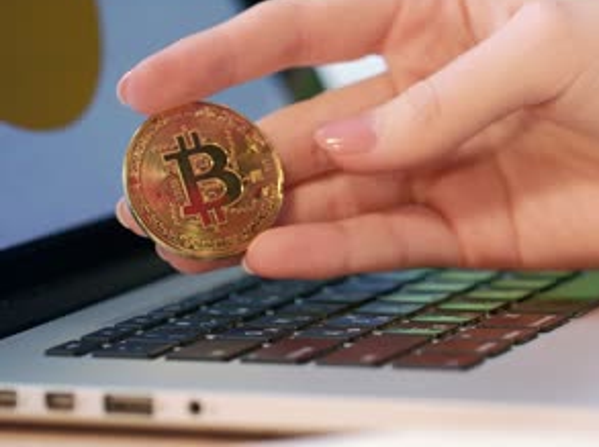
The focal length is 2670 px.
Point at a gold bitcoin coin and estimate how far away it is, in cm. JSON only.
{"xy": [203, 180], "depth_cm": 68.6}
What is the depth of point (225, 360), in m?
0.631
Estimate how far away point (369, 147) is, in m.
0.676
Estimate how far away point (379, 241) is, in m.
0.723
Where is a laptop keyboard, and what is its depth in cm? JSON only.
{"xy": [360, 317], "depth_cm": 67.8}
